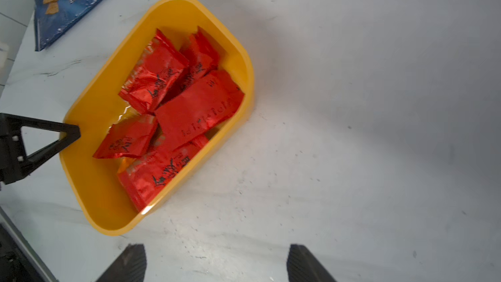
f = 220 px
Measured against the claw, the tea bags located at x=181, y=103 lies left.
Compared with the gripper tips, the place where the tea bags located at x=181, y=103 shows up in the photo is higher.
